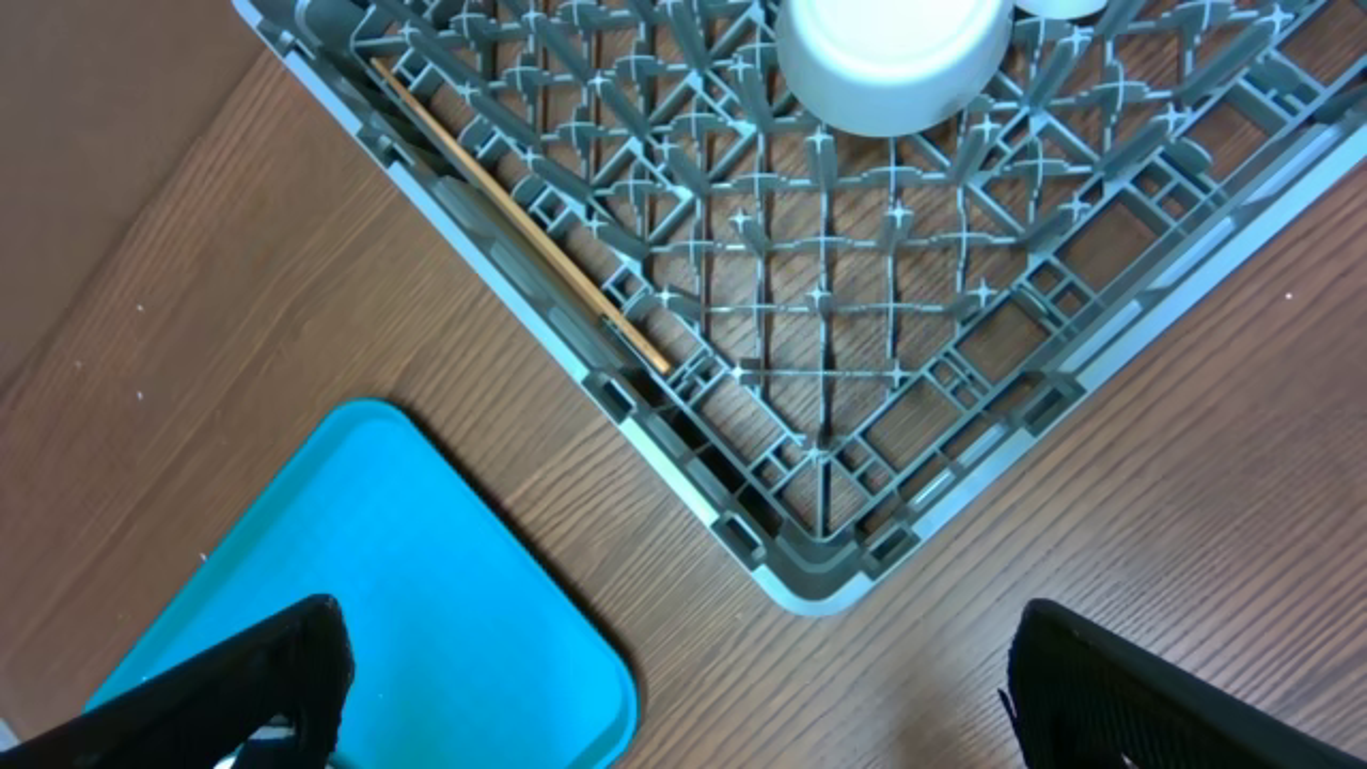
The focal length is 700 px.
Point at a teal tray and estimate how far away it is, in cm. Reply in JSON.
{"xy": [492, 686], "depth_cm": 47.4}
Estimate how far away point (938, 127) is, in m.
0.38
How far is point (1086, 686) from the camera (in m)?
0.08
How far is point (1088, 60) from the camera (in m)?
0.37
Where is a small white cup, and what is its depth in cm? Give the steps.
Position in the image: (885, 60)
Edges: (782, 68), (996, 68)
Size in pixels = 996 - 782 = 214 px
Actual size: about 10.2 cm
Distance from the camera = focal length * actual size / size in pixels = 700 * 10.2 / 214 = 33.4 cm
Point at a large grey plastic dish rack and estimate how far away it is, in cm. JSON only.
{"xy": [823, 503], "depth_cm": 40.0}
